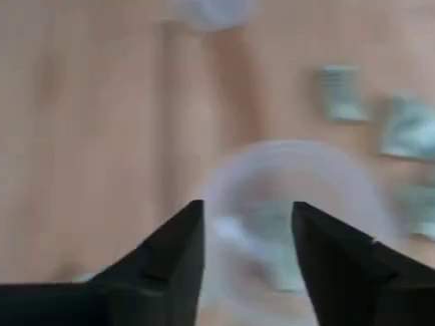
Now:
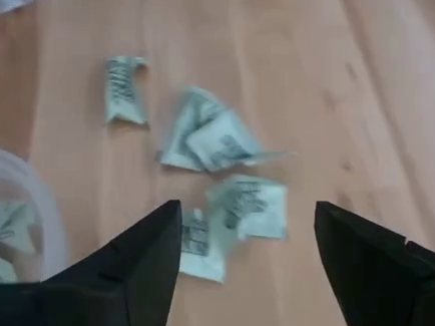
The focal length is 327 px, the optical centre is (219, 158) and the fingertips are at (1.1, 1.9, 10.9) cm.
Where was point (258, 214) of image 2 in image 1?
out of view
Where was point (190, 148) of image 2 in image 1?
[408, 142]
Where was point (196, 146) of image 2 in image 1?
[415, 140]
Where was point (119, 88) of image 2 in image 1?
[338, 93]
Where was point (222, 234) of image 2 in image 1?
out of view
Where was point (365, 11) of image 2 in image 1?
out of view
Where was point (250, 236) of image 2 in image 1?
out of view
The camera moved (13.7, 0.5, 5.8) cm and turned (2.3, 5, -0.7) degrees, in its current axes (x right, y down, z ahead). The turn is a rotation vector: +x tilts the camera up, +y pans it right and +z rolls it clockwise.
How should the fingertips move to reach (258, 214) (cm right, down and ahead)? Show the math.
Same point in image 1: out of view, so can't triangulate
Depth by eye ≈ 18.3 cm
Right of the camera = (x - centre x) * depth / focal length = (258 - 219) * 18.3 / 327 = 2.2 cm
Down from the camera = (y - centre y) * depth / focal length = (214 - 158) * 18.3 / 327 = 3.1 cm
Offset = (right, down, depth) - fingertips = (2.2, 3.1, 18.3) - (1.1, 1.9, 10.9) = (1.1, 1.2, 7.4) cm
Would closing now pinch that exact spot? no
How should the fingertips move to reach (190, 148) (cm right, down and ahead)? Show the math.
Same point in image 1: (408, 142)
Lens distortion: small
Without the rotation = (408, 142) rotated by (-2.3, -5, 0.7) degrees = (372, 158)
Shift in x = 372 - 190 = 182 px
Pixels from centre = 372 - 219 = 153 px
Depth = (focal length * move right - pixels from centre * move ahead) / shift = (327 * 13.7 - 153 * 5.8) / 182 = (4479.9 - 887.4) / 182 = 3592.5 / 182 = 19.7 cm
Right of the camera = (x - centre x) * depth / focal length = (190 - 219) * 19.7 / 327 = -1.7 cm
Down from the camera = (y - centre y) * depth / focal length = (148 - 158) * 19.7 / 327 = -0.6 cm
Offset = (right, down, depth) - fingertips = (-1.7, -0.6, 19.7) - (1.1, 1.9, 10.9) = (-2.8, -2.5, 8.8) cm
Would closing now pinch that exact spot? no
